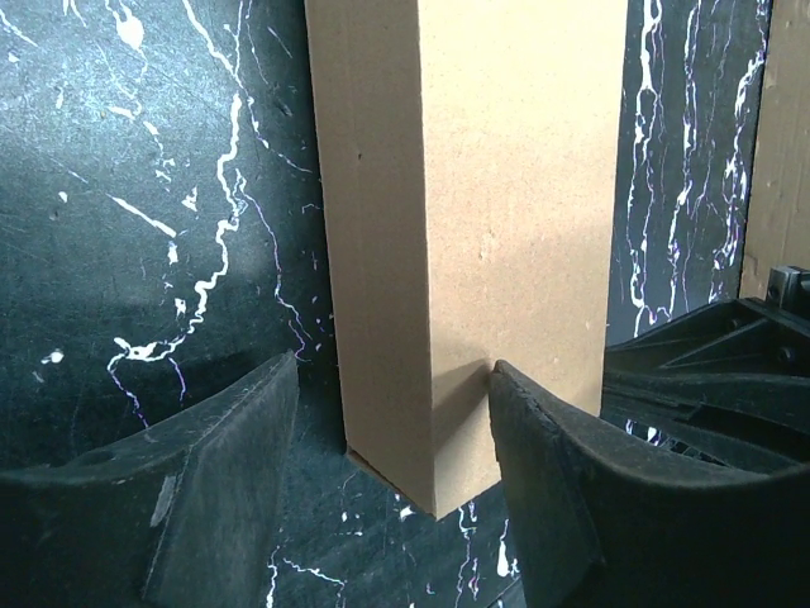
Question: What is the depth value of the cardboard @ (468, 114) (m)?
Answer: 0.123 meters.

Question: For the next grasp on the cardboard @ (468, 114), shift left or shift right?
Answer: Right.

